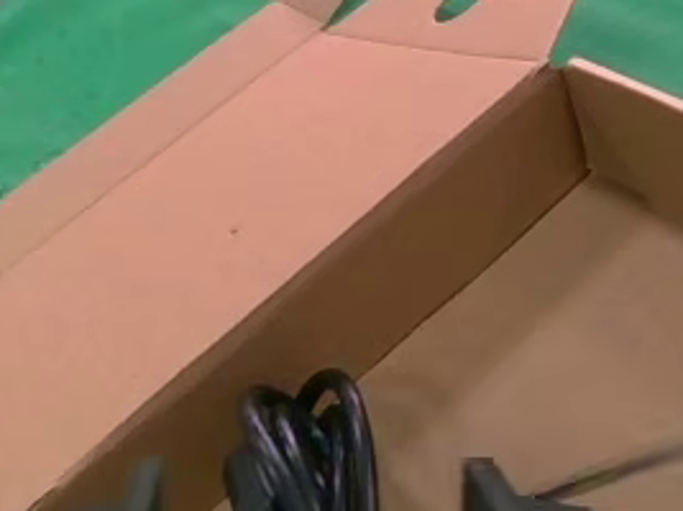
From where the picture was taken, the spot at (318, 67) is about 463 millimeters away.
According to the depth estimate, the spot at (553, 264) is 361 millimeters from the camera.
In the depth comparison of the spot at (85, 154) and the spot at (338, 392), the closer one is the spot at (338, 392).
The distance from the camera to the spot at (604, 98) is 340 millimeters.
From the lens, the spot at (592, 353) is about 334 millimeters away.
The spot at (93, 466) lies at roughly 308 millimeters from the camera.
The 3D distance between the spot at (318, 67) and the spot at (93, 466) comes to 225 millimeters.
